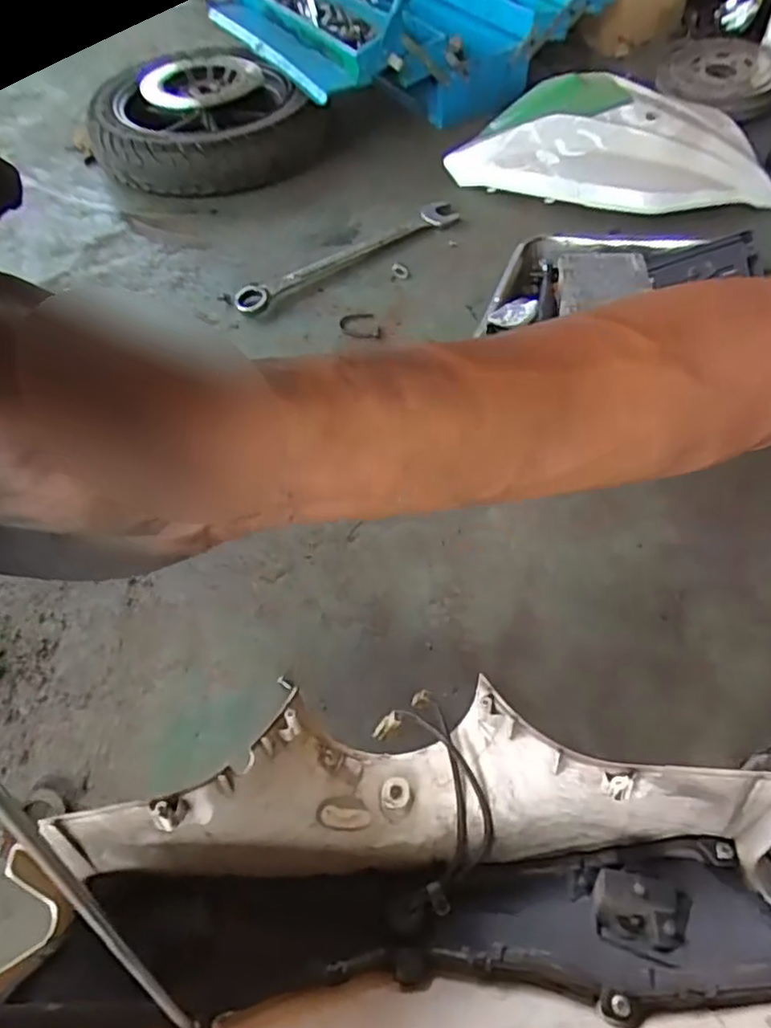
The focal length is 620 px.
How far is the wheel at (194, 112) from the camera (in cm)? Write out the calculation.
Edge pixels: (91, 154), (324, 109)
Physical size parallel to the image plane ≈ 43.8 cm
Size in the image = √((324 − 91)² + (154 − 109)²) = 237 px
Distance from the camera = focal length × physical size ÷ size in the image = 620 × 43.8 ÷ 237 = 114.6 cm
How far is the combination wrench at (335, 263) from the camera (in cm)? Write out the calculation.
Edge pixels: (236, 308), (452, 208)
Physical size parallel to the image plane ≈ 37.3 cm
Size in the image = √((452 − 236)² + (308 − 208)²) = 238 px
Distance from the camera = focal length × physical size ÷ size in the image = 620 × 37.3 ÷ 238 = 97.2 cm
